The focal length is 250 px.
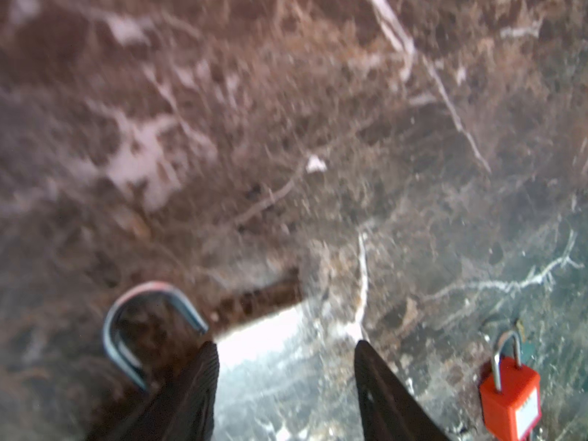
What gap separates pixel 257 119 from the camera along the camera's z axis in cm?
9.1

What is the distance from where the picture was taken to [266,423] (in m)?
0.12

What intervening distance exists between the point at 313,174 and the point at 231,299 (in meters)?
0.06

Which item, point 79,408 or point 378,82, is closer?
point 79,408

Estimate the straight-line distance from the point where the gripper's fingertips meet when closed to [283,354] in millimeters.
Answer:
20

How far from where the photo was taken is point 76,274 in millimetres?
74

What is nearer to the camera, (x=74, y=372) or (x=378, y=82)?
(x=74, y=372)

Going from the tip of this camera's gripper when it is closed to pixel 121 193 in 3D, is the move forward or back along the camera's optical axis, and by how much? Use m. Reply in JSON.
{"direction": "back", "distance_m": 0.020}

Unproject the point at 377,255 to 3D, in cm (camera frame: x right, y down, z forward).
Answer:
(4.3, 1.6, 13.0)

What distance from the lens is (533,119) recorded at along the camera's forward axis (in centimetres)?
17.5

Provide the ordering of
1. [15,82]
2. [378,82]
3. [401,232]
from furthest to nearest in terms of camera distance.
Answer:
[401,232]
[378,82]
[15,82]

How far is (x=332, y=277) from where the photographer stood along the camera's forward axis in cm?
11.9

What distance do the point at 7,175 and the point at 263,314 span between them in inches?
3.59

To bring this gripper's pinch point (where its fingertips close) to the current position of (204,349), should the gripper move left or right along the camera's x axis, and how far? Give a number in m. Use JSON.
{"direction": "left", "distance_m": 0.027}

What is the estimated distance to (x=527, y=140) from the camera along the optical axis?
17.6 cm

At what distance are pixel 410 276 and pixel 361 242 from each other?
43mm

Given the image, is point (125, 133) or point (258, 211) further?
point (258, 211)

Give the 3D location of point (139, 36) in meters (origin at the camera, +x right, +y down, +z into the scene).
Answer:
(-0.047, -0.052, 0.071)

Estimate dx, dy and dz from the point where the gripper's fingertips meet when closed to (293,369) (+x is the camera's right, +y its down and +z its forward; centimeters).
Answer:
(0.5, 1.7, 2.2)

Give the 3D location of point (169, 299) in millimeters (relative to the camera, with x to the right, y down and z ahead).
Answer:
(-45, 26, 88)

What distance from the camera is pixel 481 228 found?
0.17 metres

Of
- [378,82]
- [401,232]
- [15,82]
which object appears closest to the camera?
[15,82]

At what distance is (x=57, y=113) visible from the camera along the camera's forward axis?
0.07 metres

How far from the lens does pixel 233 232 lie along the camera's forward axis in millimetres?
94

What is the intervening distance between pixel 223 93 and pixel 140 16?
30 millimetres

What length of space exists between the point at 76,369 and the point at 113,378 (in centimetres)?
1.1

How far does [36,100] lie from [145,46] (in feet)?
0.11
